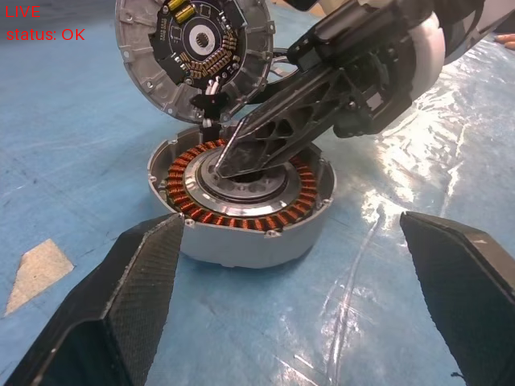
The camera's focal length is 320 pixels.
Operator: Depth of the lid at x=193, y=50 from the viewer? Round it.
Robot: approx. 17 centimetres
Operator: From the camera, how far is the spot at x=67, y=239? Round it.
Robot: approx. 16 centimetres
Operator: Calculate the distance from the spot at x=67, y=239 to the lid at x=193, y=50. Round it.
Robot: approx. 12 centimetres
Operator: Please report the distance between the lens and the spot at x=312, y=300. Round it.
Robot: approx. 15 centimetres
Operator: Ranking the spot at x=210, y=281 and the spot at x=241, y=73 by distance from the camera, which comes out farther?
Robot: the spot at x=241, y=73
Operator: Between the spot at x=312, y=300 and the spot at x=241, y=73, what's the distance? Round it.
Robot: approx. 13 centimetres
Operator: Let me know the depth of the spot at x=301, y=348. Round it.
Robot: approx. 13 centimetres
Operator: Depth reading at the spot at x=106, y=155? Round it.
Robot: approx. 21 centimetres
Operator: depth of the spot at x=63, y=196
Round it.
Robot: approx. 18 centimetres
